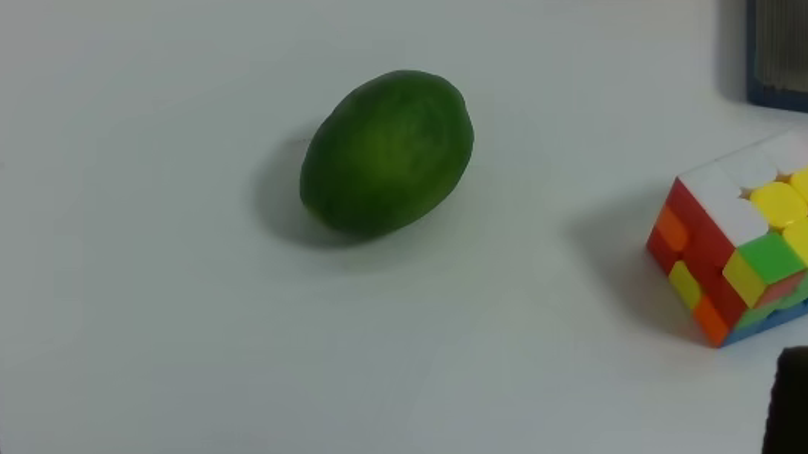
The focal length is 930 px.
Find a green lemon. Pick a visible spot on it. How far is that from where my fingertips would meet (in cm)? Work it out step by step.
Where the fingertips would meet: pixel (369, 444), depth: about 12.0 cm
Green lemon: pixel (389, 150), depth: about 31.9 cm
Forward = object depth - fingertip depth = 31.9 - 12.0 = 19.9 cm
Right of the fingertips: about 1.1 cm
Down from the fingertips: about -5.1 cm
Straight-line distance = sqrt(forward^2 + right^2 + down^2) = sqrt(19.9^2 + 1.1^2 + (-5.1)^2) = 20.6 cm
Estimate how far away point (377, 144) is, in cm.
31.9
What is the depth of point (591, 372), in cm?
32.5
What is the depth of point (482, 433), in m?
0.313
